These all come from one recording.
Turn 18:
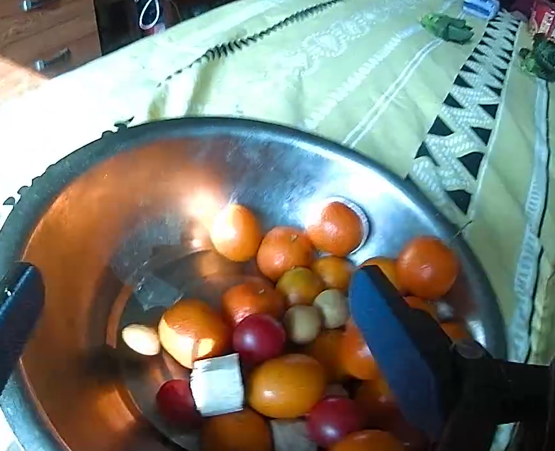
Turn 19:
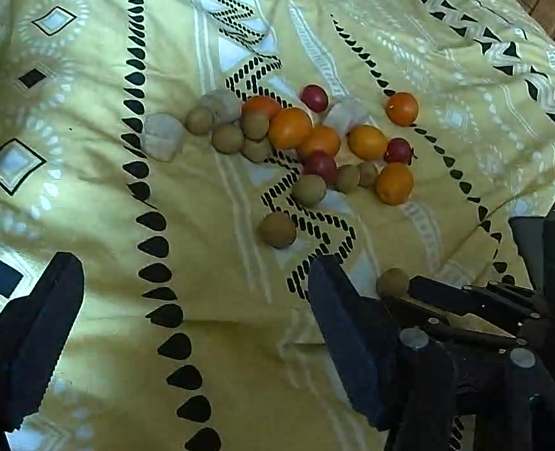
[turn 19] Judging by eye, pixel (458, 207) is 36.4cm from the camera.
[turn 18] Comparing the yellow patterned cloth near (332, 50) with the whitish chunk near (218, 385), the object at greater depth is the yellow patterned cloth.
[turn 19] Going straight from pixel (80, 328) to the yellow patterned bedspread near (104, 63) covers 23.9cm.
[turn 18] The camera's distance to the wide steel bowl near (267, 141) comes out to 29.4cm.
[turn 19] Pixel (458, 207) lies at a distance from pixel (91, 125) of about 33.6cm.
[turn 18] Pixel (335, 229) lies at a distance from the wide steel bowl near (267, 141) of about 8.3cm.
